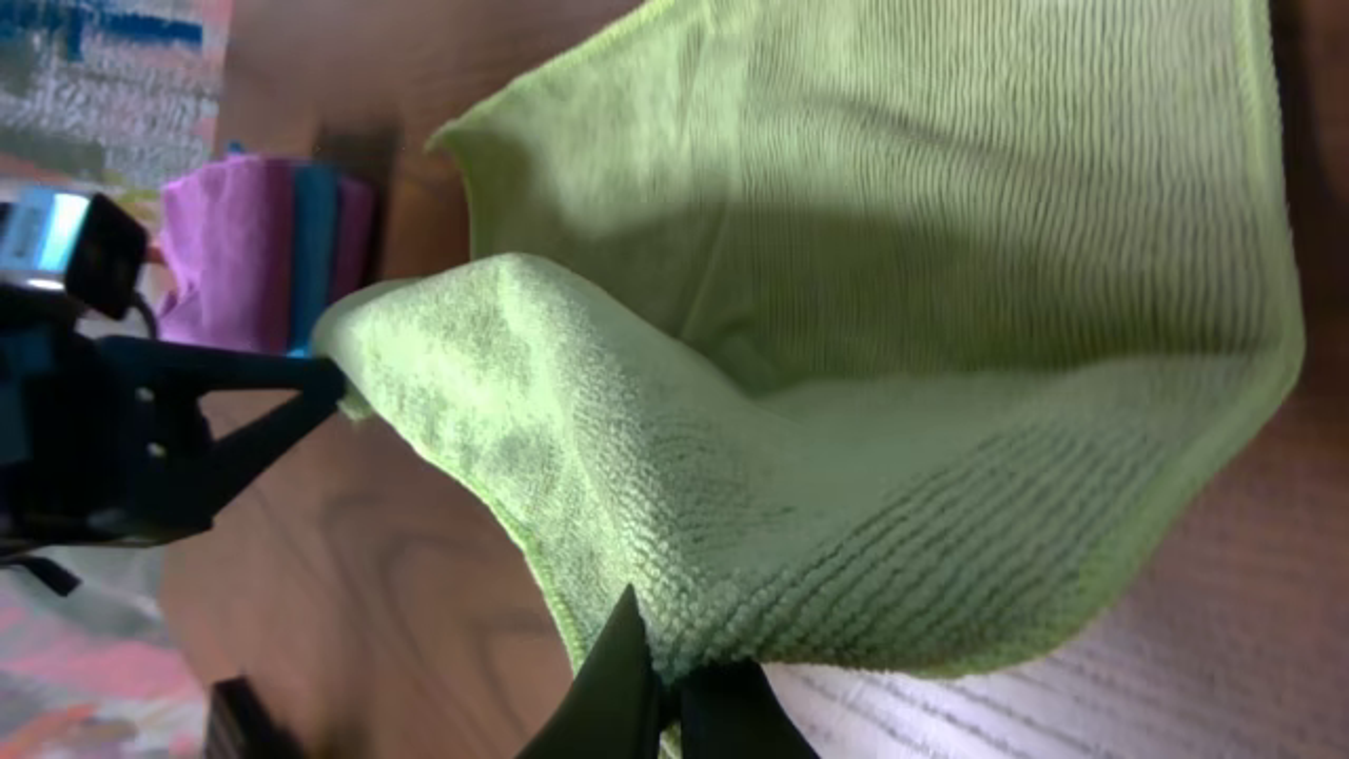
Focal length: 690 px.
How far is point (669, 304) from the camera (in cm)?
23.5
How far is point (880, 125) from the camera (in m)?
0.19
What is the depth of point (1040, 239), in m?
0.16
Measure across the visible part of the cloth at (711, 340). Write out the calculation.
Real size ≈ 30.8 cm
Opposite edges: (321, 340), (1301, 340)
Apparent size = 1301 − 321 = 980 px
